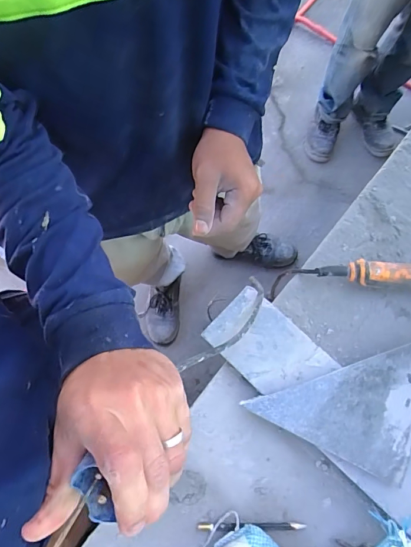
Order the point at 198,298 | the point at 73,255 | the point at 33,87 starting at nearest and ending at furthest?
1. the point at 73,255
2. the point at 33,87
3. the point at 198,298

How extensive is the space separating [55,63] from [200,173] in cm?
15.7

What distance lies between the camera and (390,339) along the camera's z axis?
515 millimetres

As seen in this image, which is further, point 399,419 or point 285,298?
point 285,298

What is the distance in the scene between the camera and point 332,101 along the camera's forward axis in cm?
127.8

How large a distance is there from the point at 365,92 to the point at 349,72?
21.8 cm

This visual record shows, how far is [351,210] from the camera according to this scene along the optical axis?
0.570 m

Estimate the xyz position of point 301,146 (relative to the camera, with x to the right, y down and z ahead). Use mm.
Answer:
(350, -462, 1401)

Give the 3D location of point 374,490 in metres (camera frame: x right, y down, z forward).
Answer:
(0.195, 0.249, 0.444)

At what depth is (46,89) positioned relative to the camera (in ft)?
1.101

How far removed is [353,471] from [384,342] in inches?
6.56

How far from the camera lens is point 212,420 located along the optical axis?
498mm

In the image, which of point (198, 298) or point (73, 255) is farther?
point (198, 298)

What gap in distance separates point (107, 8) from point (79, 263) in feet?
0.610

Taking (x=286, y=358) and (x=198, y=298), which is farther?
(x=198, y=298)

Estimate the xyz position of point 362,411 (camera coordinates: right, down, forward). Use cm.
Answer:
(18.5, 16.2, 45.3)

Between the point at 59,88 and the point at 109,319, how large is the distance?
0.206 metres

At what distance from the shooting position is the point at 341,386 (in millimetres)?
461

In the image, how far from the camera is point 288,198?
4.473 ft

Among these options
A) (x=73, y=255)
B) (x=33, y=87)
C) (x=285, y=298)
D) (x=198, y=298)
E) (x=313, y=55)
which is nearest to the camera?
(x=73, y=255)

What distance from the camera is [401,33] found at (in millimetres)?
1039

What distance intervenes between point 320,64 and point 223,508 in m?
1.496

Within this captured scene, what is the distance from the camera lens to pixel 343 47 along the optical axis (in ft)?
3.529
